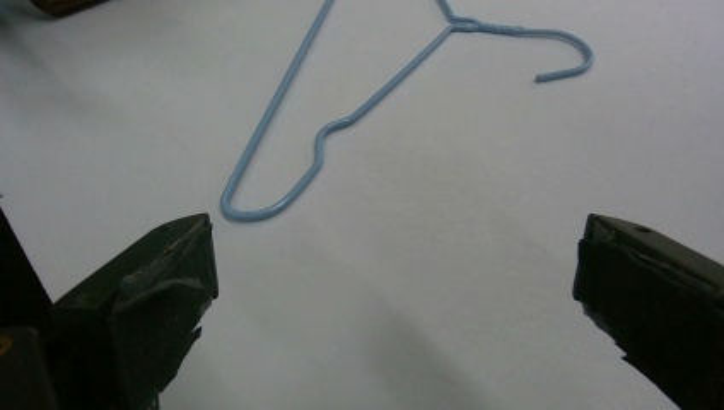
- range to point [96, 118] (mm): 218
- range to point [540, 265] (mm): 167
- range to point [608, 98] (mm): 233
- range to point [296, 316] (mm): 154
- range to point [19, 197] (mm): 186
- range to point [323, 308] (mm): 156
